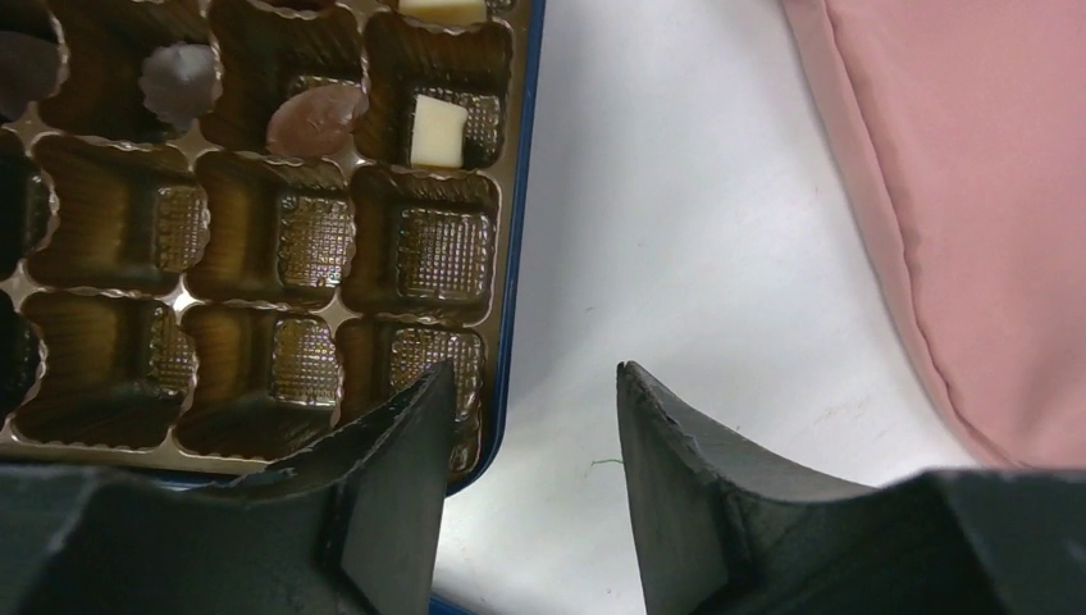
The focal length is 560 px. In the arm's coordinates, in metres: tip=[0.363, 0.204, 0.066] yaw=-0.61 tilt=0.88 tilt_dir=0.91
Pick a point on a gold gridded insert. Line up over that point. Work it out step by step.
Gold gridded insert: at (242, 287)
Where the gripper would land: (525, 353)
Error right in the image ~ -0.090 m
Error up in the image ~ 0.024 m
Image right, in the arm's axes = (cos(yaw), sin(yaw)) = (cos(-0.61), sin(-0.61)) = (0.820, -0.573)
Image up, in the arm's axes = (-sin(yaw), cos(yaw)) = (0.573, 0.820)
Move = error right * image right + error up * image up = -0.090 * (0.820, -0.573) + 0.024 * (0.573, 0.820) = (-0.060, 0.071) m
New position = tip + move = (0.363, 0.204) + (-0.060, 0.071) = (0.303, 0.275) m
Length of the move = sqrt((-0.060)**2 + 0.071**2) = 0.093 m
Lined up to begin with (within 0.02 m)? 0.093 >= 0.02, so no
